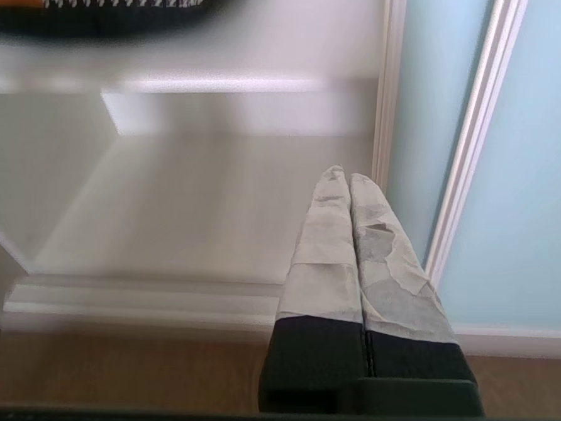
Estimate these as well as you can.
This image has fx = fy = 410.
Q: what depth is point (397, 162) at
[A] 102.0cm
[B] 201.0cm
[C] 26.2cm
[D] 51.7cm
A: D
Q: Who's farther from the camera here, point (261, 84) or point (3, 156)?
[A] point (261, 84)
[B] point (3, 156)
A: B
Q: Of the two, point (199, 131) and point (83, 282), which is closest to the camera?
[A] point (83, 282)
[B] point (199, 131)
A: A
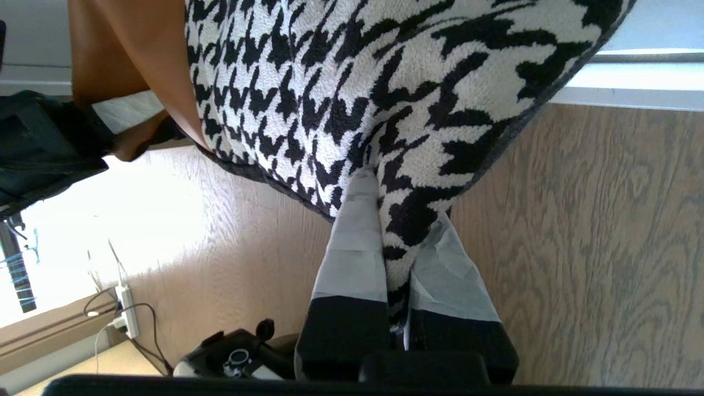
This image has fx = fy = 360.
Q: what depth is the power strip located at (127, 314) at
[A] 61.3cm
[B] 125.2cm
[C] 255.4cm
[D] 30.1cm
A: B
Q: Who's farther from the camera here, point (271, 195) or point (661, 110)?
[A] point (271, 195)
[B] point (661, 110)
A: A
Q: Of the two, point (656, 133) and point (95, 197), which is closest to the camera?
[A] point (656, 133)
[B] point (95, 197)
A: A
